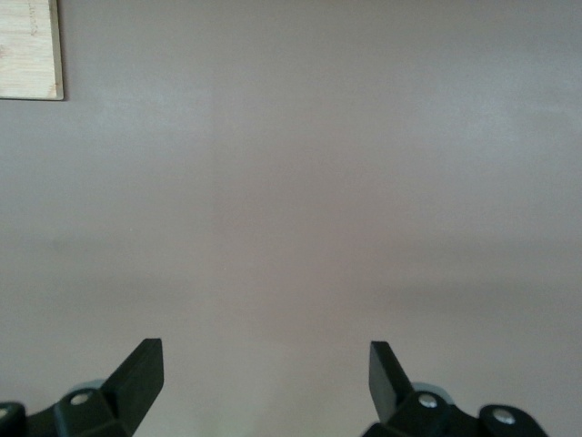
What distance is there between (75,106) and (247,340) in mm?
469

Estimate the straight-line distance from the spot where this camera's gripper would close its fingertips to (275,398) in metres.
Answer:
0.524

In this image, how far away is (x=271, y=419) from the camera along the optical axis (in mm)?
628

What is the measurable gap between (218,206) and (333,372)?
1.135 ft

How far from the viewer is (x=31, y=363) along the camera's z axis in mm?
628

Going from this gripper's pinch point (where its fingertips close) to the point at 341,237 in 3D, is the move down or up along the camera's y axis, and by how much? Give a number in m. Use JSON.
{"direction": "up", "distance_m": 0.032}

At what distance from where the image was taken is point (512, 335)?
1.913 ft

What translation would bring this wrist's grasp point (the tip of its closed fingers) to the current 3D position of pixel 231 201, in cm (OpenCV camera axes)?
(-8.8, -8.9, 40.1)

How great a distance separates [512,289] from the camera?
22.45 inches

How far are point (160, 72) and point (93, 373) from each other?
534 mm

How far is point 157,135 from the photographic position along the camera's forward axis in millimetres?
551

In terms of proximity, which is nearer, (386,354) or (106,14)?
(386,354)

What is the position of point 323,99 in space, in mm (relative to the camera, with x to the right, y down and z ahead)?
(45, -182, 532)

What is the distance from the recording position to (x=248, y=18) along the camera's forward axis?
516 mm

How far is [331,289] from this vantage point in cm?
58.2

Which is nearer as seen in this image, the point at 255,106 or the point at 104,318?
the point at 255,106

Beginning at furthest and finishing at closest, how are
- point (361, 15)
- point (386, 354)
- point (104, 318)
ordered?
1. point (104, 318)
2. point (361, 15)
3. point (386, 354)

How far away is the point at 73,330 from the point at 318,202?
0.485m

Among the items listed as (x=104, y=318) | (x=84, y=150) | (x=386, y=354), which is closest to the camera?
(x=386, y=354)

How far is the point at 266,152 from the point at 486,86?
1.128 feet

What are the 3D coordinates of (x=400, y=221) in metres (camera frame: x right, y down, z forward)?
(0.170, 0.003, 0.559)

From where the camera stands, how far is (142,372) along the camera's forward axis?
12.8 centimetres

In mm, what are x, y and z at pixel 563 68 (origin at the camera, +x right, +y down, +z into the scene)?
(396, -221, 511)

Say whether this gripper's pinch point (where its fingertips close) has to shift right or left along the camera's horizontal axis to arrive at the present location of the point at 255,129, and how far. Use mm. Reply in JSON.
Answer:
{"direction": "left", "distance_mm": 47}

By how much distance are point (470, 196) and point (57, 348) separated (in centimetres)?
75.0

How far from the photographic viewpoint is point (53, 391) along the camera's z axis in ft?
2.087

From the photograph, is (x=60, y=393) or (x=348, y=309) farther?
(x=60, y=393)
